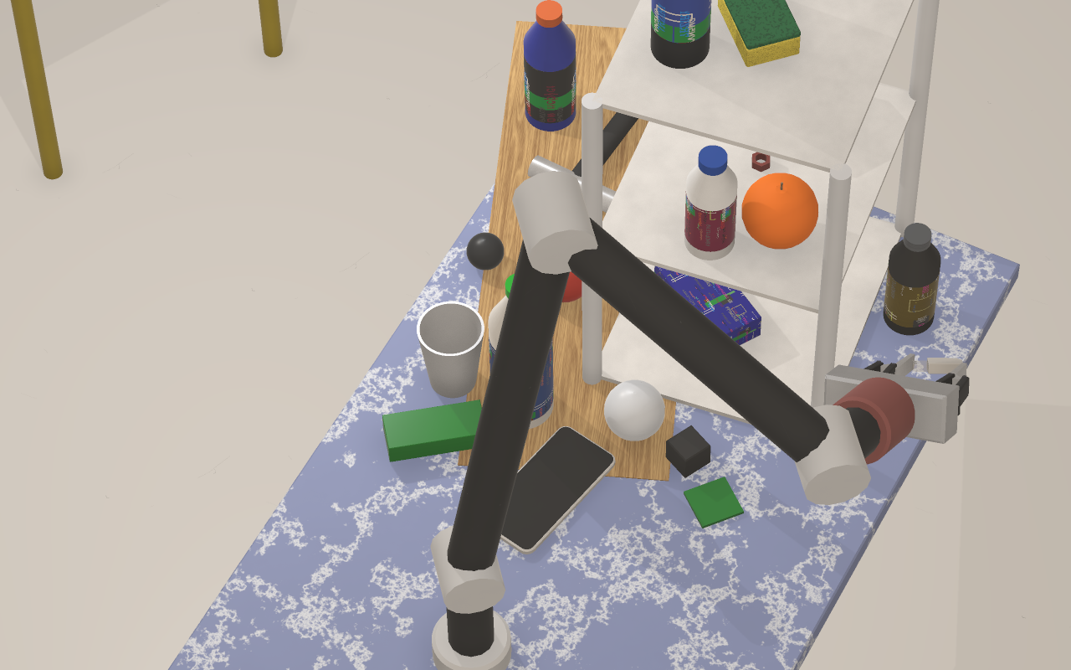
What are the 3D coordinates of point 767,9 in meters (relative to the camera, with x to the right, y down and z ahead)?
(0.235, -0.329, 3.799)

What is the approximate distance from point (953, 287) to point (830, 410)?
2.615 ft

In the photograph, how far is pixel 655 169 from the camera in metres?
4.03

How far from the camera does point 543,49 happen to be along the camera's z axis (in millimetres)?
4262

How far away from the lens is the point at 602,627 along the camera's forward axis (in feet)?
13.04

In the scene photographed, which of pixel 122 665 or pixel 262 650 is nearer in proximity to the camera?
pixel 262 650

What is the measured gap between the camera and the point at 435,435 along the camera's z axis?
408.9cm

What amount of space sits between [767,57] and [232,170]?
172.0cm

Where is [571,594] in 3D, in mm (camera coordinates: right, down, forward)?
(38, 276, 4001)

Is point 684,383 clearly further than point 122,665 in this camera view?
No

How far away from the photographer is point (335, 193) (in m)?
5.35

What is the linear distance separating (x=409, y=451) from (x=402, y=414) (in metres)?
0.04

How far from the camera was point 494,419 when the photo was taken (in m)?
3.59

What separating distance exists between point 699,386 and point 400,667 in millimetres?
479

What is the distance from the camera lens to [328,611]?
157.14 inches

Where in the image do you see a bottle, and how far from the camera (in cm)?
[710, 205], 387.7 cm

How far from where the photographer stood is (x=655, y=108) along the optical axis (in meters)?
3.77

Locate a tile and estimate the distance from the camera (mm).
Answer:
[713, 502], 4061 mm

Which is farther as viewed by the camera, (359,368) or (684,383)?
(359,368)
